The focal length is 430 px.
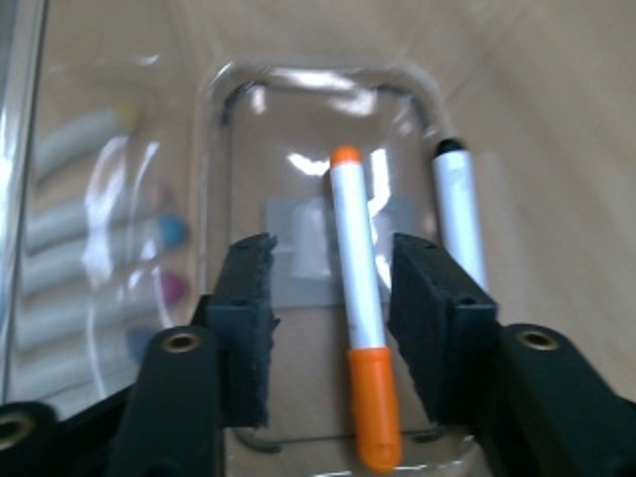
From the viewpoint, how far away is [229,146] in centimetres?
20.5

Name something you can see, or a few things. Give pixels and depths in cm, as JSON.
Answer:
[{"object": "orange marker", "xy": [360, 307], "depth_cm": 18.2}, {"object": "black-tipped marker", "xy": [460, 213], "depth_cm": 19.6}]

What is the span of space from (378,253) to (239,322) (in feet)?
0.45

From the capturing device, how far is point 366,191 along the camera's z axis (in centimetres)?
20.8

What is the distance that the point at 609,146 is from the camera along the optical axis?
238 mm

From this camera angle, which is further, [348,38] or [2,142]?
[348,38]

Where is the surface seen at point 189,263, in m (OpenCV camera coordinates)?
(-0.056, 0.011, 0.186)

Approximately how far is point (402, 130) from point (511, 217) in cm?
6.9

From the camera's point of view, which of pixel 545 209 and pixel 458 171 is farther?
pixel 545 209

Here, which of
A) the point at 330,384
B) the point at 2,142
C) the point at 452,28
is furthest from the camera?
the point at 452,28

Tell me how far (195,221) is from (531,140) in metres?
0.18

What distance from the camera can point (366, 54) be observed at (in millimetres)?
227

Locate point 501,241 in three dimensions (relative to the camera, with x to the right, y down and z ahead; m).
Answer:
(0.089, 0.001, 0.214)

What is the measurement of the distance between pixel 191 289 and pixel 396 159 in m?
0.12

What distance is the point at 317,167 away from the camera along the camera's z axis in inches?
8.21

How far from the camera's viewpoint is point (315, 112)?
0.709 ft

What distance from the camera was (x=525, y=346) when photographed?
0.07 metres

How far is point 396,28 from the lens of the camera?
0.24 meters
